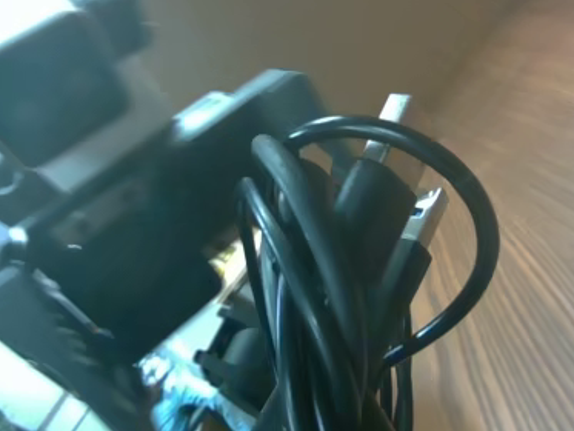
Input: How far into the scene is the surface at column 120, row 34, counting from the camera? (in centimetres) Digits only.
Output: 17.4
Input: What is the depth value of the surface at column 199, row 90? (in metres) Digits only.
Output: 0.925
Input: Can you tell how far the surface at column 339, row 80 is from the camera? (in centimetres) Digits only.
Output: 90.2
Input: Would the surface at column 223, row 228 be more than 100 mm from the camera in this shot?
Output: yep
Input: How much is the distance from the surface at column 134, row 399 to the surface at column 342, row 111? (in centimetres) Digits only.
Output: 80.3
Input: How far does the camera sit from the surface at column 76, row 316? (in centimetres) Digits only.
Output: 19.5
